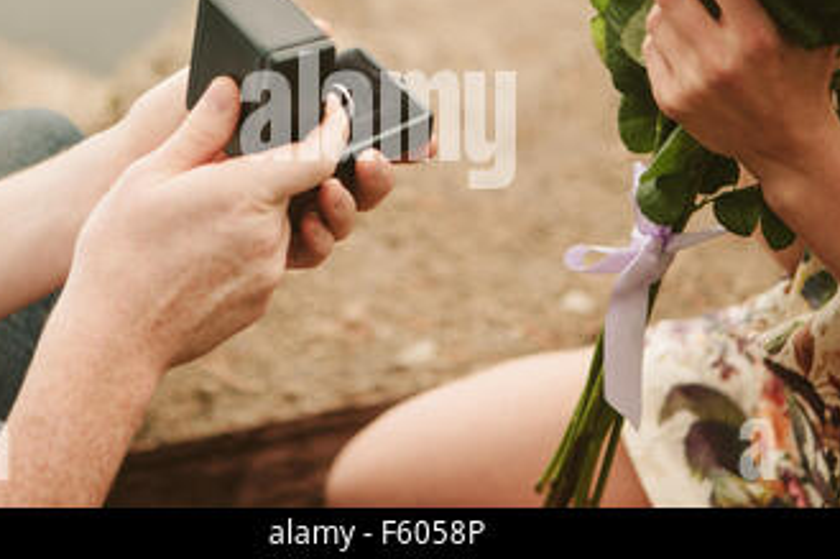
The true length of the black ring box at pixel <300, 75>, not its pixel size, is 0.137 m.
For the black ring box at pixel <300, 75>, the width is 0.072 m.
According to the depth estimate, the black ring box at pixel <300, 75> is 0.767 m from the camera.
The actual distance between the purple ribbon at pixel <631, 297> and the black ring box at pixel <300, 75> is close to 0.222 m.
